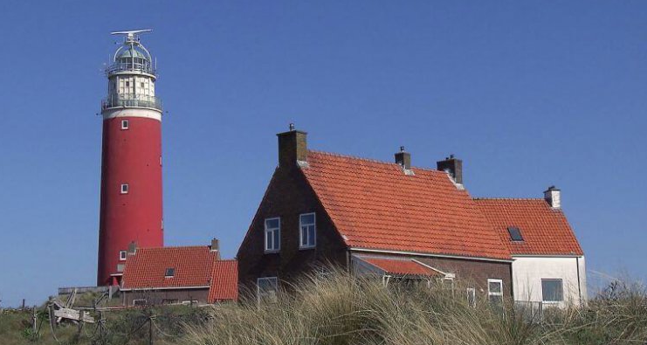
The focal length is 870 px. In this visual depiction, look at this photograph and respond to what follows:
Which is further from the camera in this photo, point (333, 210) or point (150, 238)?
point (150, 238)

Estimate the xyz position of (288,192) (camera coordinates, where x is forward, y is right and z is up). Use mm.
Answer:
(31453, -1257, -723)

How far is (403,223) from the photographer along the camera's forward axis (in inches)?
1267

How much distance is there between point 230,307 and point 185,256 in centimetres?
4211

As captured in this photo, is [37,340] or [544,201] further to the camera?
[544,201]

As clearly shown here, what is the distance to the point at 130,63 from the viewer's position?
5954 cm

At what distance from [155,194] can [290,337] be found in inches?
1837

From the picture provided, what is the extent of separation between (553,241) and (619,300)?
29.3 meters

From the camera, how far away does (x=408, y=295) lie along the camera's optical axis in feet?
34.6

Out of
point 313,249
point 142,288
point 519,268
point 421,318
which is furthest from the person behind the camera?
point 142,288

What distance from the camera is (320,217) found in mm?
30140

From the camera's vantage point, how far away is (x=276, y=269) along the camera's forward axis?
31.3m

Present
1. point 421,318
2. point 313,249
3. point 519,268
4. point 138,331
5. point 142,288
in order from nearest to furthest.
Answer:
point 421,318 < point 138,331 < point 313,249 < point 519,268 < point 142,288

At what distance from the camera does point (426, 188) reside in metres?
35.4

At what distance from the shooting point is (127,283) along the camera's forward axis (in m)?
53.1

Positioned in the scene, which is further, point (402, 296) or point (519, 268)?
point (519, 268)

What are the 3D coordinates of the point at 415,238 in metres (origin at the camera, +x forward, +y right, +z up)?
(31.90, 3.35, -2.39)

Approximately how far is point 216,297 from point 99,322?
27.1 meters

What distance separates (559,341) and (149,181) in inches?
1924

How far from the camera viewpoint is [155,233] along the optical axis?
55.8m

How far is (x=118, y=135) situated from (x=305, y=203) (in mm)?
28442

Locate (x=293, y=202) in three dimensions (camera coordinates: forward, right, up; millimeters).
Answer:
(31219, -1060, -1061)

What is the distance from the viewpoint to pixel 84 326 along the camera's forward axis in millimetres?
28048
